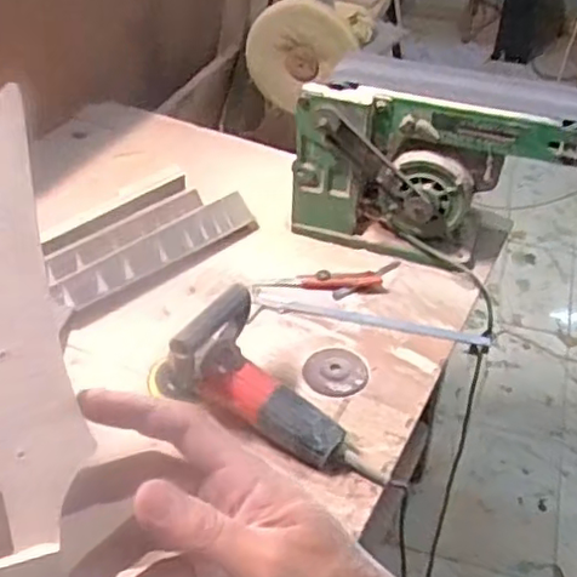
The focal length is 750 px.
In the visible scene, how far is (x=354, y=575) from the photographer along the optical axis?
1.050 ft

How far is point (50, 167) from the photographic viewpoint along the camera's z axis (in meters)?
1.363

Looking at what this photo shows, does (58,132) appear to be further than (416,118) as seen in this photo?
Yes

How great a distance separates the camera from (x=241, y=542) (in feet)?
1.020

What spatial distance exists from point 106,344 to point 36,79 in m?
0.709

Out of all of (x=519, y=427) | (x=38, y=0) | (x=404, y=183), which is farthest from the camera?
(x=519, y=427)

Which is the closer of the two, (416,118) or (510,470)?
(416,118)

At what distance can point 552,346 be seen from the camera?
205.5 cm

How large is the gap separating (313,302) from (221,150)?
0.449 m

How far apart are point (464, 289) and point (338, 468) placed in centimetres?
39.2

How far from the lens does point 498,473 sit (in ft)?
5.679

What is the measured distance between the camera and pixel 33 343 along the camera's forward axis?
320 mm

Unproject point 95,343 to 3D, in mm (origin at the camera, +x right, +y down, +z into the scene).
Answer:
(-268, 77, 1050)

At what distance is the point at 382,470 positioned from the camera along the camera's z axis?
0.903 metres

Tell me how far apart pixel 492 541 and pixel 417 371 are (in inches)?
33.87

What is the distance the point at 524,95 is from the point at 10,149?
3.001ft

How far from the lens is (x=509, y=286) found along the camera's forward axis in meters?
2.286

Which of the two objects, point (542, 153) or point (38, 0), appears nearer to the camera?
point (542, 153)

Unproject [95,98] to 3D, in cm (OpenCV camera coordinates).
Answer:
(-41.9, -41.1, 167.5)

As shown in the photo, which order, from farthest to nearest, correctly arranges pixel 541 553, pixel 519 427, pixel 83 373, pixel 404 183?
pixel 519 427 > pixel 541 553 > pixel 404 183 > pixel 83 373

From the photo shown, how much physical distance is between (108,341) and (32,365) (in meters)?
0.751

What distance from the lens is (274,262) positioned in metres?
1.184

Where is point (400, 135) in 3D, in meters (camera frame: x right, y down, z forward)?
(0.165, -0.225, 1.108)
